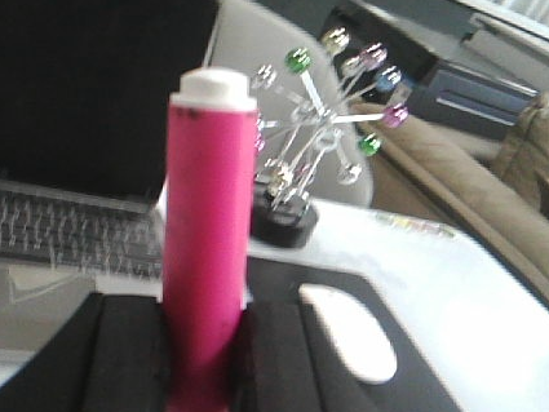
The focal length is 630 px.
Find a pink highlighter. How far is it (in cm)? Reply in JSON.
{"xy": [211, 119], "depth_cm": 9.4}
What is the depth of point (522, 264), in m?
1.24
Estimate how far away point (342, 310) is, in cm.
55.4
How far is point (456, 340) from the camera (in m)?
0.64
